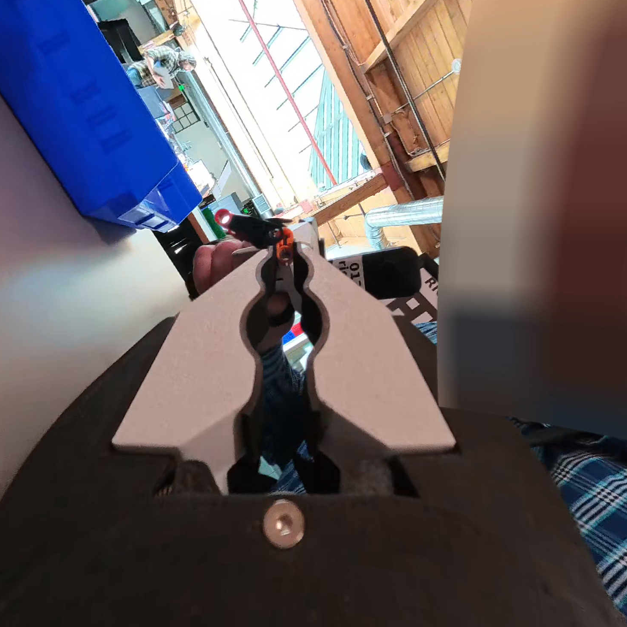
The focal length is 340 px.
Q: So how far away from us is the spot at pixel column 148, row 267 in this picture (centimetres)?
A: 40.9 cm.
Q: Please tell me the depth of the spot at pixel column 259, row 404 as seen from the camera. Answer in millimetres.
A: 76 mm.
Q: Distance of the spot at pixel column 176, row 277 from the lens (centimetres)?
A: 54.3 cm.
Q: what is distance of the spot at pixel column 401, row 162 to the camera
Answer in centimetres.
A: 421.8 cm.
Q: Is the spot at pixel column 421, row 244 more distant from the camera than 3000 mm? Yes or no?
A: Yes.
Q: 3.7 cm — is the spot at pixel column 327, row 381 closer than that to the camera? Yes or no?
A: No.
